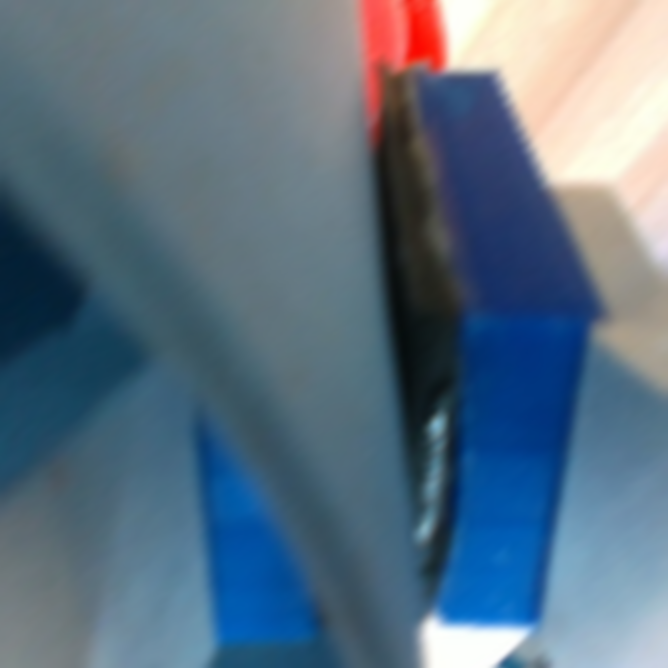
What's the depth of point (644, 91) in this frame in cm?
43.3 centimetres
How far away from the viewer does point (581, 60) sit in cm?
41.6 centimetres
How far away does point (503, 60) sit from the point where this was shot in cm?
40.7 centimetres
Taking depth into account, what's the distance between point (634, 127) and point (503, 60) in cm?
10.9 centimetres
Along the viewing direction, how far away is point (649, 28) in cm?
41.2 centimetres
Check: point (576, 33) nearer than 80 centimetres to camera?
Yes
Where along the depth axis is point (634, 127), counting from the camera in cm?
44.5 centimetres
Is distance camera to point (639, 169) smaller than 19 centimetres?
No
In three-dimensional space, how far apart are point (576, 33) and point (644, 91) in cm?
6.4 centimetres
